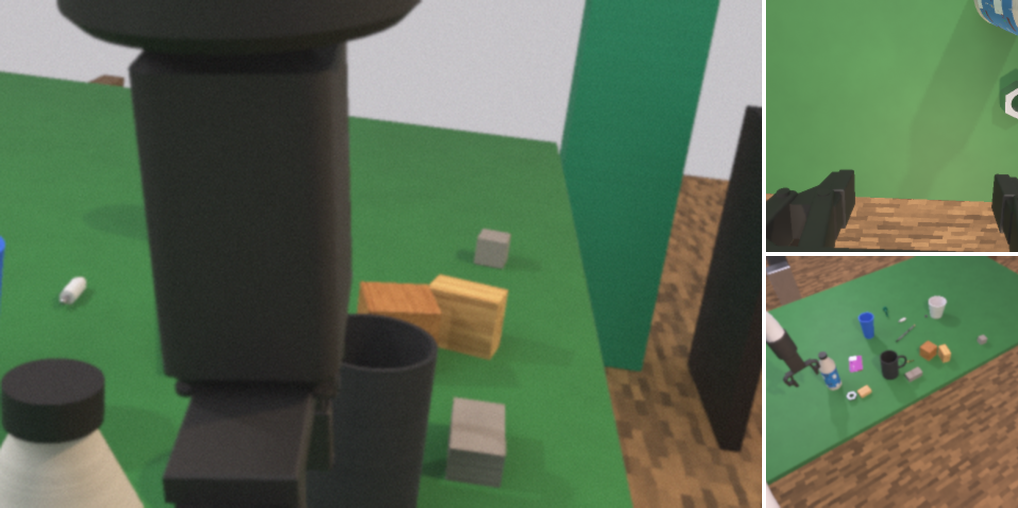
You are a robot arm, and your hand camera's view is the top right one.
[request] From this vantage point, how far off is pixel <814, 127> in m?
[reply] 0.332m
[request] How much greater is the camera distance to pixel <918, 233> than to pixel <915, 118> in m?
[reply] 1.257m
[request] Could you estimate how far pixel <897, 219> is from the camera in m?
[reply] 1.546m
[request] Pixel <935, 84> and pixel <866, 195>: which of them is farther from the lens?
[reply] Pixel <866, 195>
[request] Could you estimate how far pixel <767, 9> is from the camera in m?
[reply] 0.283m
